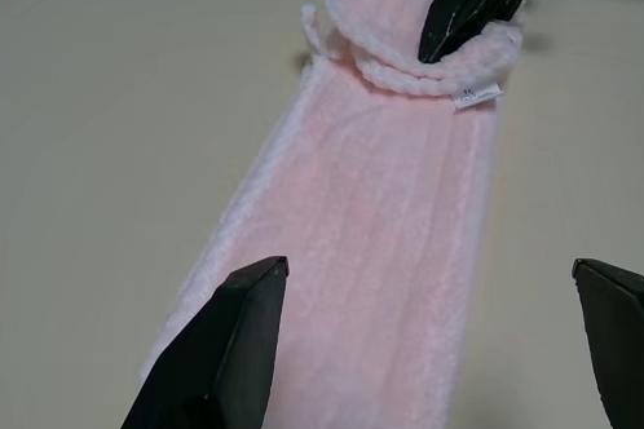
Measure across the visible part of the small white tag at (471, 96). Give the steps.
Actual size ≈ 2.7 cm
Edges: (454, 102), (499, 87)
Size in pixels = √((499 - 454)² + (102 - 87)²) = 47 px
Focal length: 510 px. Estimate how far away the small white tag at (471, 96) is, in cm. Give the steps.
Depth = focal length · actual size / size in pixels = 510 · 2.7 / 47 = 29.3 cm
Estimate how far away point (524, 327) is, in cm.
20.8
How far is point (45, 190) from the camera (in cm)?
27.3
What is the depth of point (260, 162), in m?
0.268
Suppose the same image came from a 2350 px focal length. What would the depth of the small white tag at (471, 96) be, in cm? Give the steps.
Depth = focal length · actual size / size in pixels = 2350 · 2.7 / 47 = 135.0 cm
